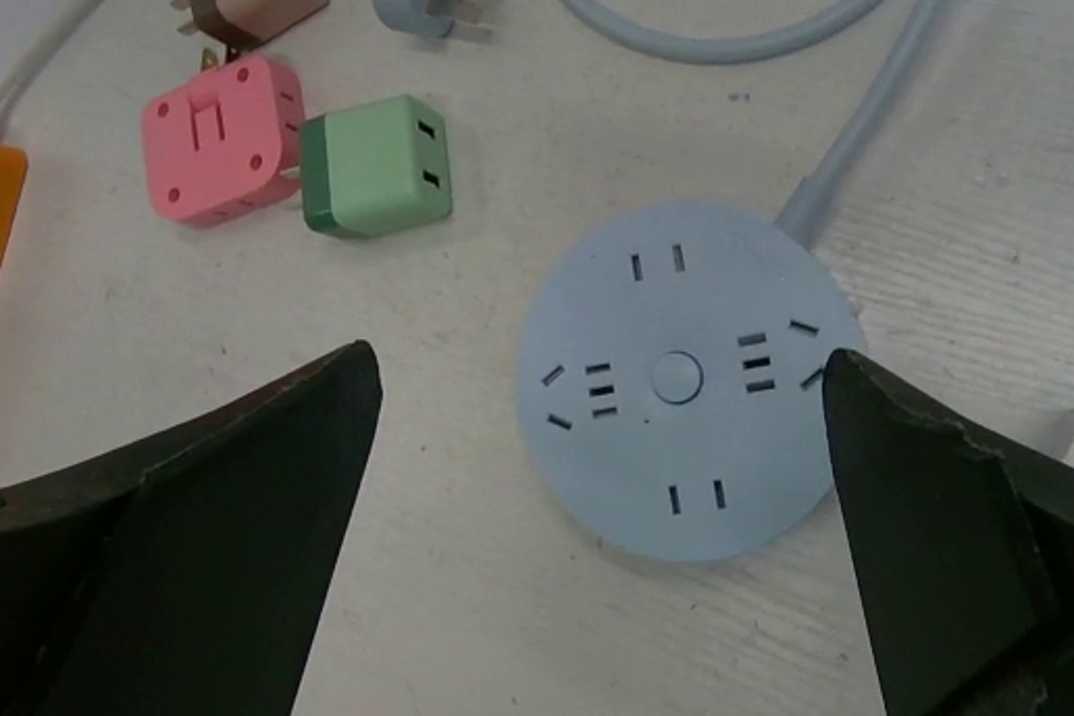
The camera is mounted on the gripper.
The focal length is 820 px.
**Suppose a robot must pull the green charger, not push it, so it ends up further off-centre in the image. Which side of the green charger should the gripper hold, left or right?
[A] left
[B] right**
[A]

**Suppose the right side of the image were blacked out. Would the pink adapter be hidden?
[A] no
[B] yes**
[A]

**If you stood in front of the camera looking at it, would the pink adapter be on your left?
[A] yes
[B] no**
[B]

